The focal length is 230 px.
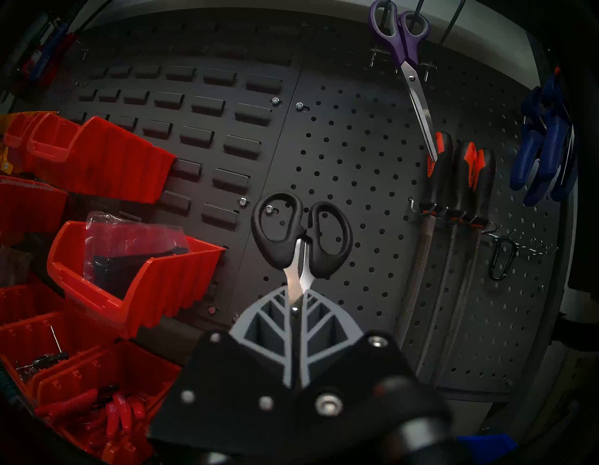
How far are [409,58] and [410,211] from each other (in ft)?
0.583

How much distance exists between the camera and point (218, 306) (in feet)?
0.990

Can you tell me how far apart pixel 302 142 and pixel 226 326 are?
27.0cm

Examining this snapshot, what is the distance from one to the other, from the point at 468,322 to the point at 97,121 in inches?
18.79

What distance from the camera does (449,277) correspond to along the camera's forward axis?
0.274 m

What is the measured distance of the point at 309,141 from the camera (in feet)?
0.999

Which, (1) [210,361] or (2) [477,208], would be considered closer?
(1) [210,361]

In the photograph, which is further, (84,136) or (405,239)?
(405,239)

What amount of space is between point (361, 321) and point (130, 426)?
0.267 m

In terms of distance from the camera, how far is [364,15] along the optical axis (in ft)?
1.383

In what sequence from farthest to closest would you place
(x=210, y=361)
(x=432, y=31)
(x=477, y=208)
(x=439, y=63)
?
(x=432, y=31), (x=439, y=63), (x=477, y=208), (x=210, y=361)

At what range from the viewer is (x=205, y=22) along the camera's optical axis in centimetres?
33.0

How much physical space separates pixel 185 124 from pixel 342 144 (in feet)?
0.766

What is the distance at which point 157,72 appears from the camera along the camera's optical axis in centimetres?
33.1

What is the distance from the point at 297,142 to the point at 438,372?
13.51 inches

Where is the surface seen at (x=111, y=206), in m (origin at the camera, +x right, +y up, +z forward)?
(-0.289, 0.038, 0.324)

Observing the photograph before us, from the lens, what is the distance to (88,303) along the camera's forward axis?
0.145m

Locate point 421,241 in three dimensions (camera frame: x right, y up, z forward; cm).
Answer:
(14.9, -1.4, 26.2)

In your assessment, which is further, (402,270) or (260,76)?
(260,76)

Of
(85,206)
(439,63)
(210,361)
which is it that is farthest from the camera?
(85,206)

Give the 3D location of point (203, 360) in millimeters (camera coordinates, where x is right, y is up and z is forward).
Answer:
(-29, -40, 66)

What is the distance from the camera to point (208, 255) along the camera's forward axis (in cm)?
25.7

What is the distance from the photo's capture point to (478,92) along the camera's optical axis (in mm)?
290
